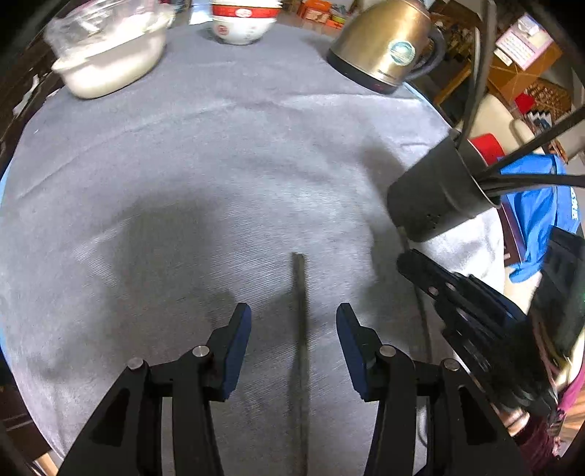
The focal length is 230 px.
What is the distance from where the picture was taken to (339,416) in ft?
0.456

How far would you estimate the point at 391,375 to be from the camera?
0.061 meters

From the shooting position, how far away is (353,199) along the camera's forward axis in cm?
20.5

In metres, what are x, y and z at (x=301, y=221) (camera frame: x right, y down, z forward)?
(0.007, -0.024, 0.181)

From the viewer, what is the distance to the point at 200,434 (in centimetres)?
4.2

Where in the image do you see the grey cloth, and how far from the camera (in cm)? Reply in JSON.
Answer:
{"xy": [219, 165], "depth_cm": 17.7}

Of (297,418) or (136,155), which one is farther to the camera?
(136,155)

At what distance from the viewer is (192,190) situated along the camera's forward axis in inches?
6.43

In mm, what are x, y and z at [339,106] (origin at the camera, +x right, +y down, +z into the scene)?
(65, -197, 255)

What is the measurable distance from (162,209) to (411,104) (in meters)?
0.479

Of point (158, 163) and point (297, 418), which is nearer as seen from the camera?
point (297, 418)

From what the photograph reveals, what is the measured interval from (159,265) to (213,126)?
0.142 m

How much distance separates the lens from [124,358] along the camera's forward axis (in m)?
0.111

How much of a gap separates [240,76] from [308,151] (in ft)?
0.518

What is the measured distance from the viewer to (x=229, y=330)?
0.318 feet

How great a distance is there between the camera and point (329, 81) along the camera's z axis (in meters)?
0.274

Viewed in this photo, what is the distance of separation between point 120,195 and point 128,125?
0.093 meters
